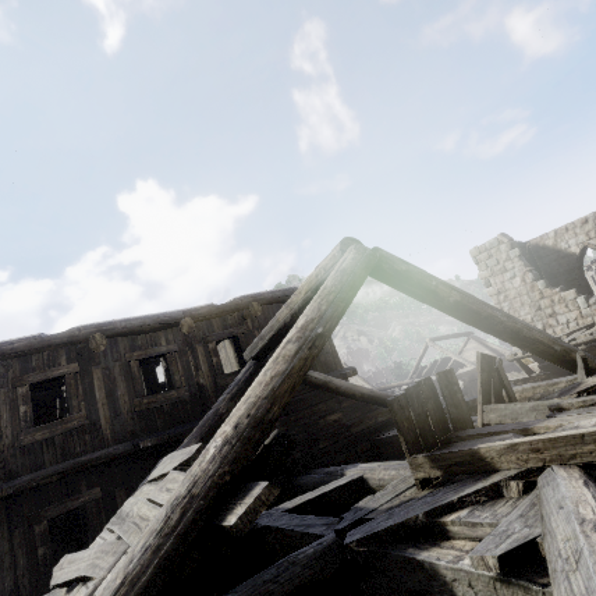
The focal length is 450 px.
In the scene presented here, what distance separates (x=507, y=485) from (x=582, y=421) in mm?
818

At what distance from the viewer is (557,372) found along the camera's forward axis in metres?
18.5

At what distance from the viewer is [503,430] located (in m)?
4.37

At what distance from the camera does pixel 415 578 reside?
3559 millimetres

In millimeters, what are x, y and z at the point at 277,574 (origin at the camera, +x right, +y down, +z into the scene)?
(-174, 2336, 4071)

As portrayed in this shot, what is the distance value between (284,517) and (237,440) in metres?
2.26

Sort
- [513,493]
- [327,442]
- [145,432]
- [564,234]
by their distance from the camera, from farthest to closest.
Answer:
[564,234] → [145,432] → [327,442] → [513,493]

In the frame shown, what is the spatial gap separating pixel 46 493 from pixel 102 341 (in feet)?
10.8

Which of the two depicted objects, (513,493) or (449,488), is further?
(449,488)

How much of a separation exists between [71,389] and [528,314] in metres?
18.3

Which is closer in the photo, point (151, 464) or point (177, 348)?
point (151, 464)

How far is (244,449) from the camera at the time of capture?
4.30 m

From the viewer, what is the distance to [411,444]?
4.72m

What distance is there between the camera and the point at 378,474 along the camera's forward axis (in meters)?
6.88

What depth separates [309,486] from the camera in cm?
847

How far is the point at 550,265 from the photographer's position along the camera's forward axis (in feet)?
79.5

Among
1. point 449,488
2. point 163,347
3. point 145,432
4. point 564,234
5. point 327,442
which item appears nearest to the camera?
point 449,488

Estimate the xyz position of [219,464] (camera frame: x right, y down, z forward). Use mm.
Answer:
(-705, 1465, 4155)

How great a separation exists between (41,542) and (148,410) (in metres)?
3.11

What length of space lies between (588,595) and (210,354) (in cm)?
1113

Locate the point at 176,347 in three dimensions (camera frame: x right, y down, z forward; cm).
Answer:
(-320, 125, 1187)

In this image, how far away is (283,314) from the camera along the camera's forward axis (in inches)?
327
